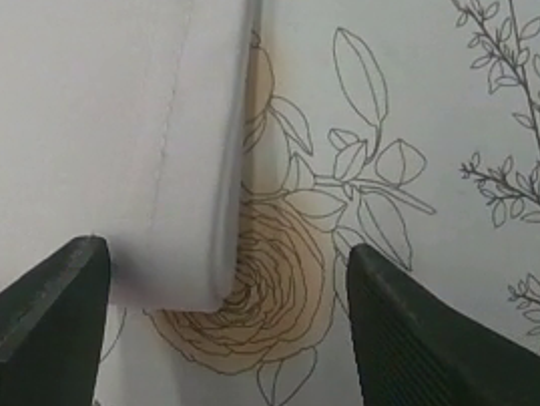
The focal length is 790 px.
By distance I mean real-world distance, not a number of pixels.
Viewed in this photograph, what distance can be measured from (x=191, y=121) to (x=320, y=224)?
33 mm

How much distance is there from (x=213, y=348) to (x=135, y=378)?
0.060ft

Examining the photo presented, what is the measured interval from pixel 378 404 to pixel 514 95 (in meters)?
0.07

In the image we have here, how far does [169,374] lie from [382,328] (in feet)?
0.22

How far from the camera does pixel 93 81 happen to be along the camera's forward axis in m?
0.16

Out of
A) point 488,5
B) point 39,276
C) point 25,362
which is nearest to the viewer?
point 25,362

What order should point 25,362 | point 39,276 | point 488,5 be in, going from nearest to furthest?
1. point 25,362
2. point 39,276
3. point 488,5

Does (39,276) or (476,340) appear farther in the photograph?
(39,276)

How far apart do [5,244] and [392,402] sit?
0.10m

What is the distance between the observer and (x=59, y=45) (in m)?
0.16

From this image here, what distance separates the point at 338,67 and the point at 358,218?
0.100 ft

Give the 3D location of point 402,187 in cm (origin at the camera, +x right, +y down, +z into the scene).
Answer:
(2.6, -0.3, 15.9)

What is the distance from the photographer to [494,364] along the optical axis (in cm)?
8.9

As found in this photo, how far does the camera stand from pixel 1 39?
0.16 metres

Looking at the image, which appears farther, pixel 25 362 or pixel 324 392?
pixel 324 392

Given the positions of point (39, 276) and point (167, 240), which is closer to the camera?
point (39, 276)

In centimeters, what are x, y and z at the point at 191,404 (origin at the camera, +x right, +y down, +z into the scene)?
(-1.7, 4.2, 16.8)

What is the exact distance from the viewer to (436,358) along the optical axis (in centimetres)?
9.0

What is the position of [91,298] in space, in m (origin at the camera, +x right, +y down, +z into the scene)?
(-0.031, 0.016, 0.135)

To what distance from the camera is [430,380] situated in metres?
0.09

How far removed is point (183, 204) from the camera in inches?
6.32

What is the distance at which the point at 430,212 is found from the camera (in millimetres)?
159

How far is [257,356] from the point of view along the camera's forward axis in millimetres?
166
